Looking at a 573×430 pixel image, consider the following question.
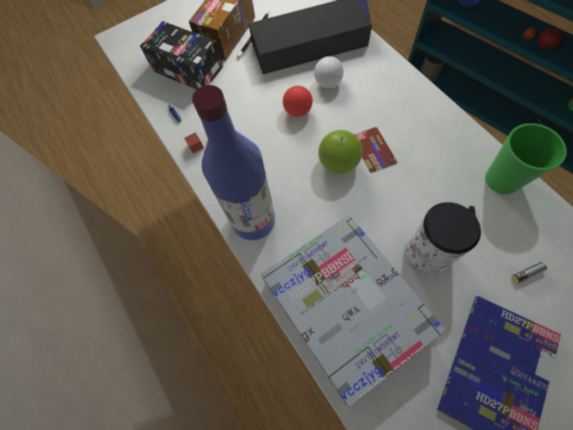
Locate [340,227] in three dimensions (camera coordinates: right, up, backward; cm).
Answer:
(8.0, -1.9, -53.5)

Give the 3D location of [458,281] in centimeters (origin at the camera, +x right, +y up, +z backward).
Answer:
(26.5, -10.2, -55.6)

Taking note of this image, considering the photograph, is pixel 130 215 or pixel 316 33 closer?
pixel 316 33

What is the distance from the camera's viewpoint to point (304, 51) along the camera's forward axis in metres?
0.72

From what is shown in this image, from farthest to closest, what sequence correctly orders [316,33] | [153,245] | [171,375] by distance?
[153,245]
[171,375]
[316,33]

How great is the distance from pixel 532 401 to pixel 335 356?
27.2 cm

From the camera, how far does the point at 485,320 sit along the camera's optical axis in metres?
0.52

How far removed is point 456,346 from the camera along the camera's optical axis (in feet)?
1.71

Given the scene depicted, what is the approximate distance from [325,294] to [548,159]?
397 mm

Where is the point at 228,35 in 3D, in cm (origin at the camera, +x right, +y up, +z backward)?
(-11.7, 36.5, -73.5)

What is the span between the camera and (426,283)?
0.56 m

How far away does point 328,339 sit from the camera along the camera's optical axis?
475mm

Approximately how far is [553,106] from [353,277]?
1.49 meters

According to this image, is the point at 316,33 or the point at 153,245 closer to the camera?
the point at 316,33

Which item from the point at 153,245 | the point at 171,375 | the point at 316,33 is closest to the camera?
the point at 316,33

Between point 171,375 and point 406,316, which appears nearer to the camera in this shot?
point 406,316

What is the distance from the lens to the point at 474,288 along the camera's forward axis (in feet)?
1.81

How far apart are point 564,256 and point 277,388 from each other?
1043 millimetres

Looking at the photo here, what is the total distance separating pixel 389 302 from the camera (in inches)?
19.25

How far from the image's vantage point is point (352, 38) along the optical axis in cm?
72.4

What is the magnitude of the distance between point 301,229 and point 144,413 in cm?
47.7

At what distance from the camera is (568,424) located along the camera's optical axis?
476 millimetres

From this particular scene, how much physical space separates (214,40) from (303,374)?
1.13 m
